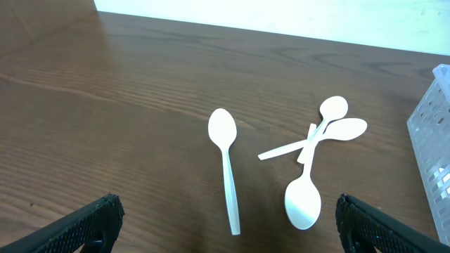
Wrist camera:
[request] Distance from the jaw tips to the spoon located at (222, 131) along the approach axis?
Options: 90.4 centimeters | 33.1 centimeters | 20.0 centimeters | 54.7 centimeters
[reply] 20.0 centimeters
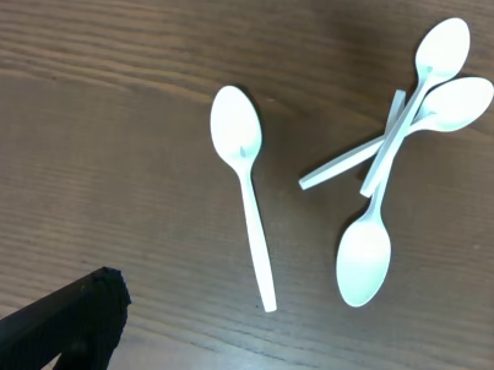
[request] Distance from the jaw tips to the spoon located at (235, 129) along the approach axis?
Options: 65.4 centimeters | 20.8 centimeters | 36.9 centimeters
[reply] 20.8 centimeters
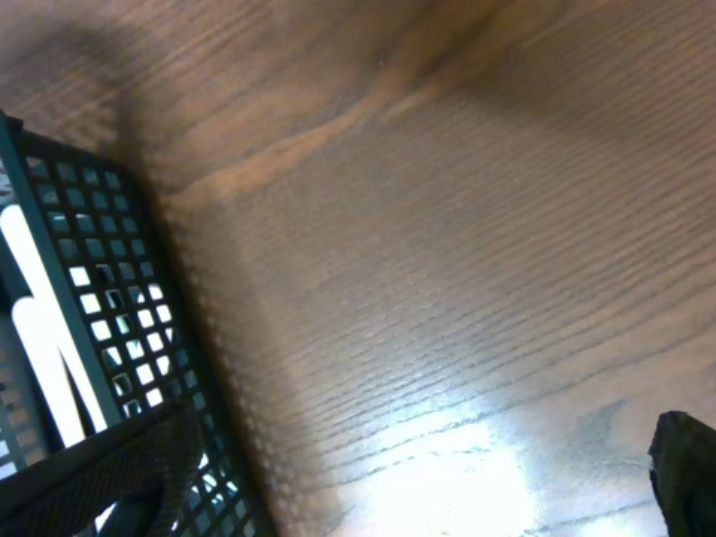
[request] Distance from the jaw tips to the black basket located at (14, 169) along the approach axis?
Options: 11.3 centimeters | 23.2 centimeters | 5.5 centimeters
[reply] 11.3 centimeters
